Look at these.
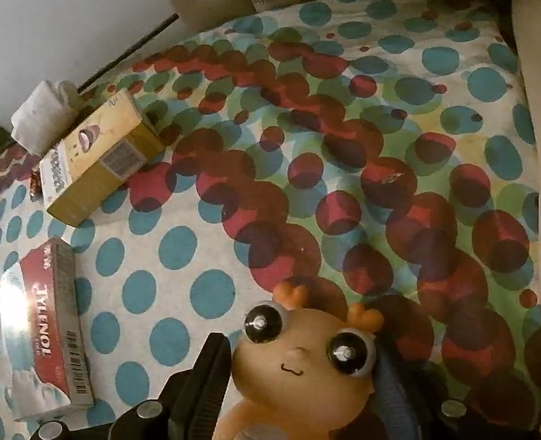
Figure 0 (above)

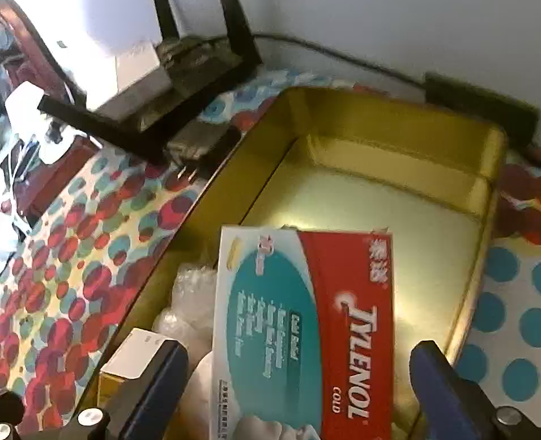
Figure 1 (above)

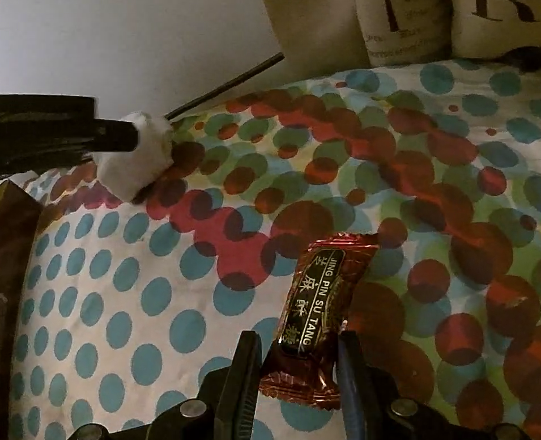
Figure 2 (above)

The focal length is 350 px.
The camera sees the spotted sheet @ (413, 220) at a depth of 16 cm.
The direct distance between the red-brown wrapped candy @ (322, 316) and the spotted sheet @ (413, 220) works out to 8 cm.
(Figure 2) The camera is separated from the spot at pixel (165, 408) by 16 cm.
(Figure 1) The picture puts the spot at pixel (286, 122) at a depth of 25 cm.
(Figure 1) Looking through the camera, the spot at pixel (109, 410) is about 7 cm away.
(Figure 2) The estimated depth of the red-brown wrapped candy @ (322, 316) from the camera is 11 cm.
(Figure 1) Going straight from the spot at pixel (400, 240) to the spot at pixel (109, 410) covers 18 cm.
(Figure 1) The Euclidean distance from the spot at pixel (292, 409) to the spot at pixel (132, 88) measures 30 cm.
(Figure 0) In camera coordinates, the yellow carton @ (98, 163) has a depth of 19 cm.
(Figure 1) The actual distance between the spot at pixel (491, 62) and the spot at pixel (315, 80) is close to 16 cm.
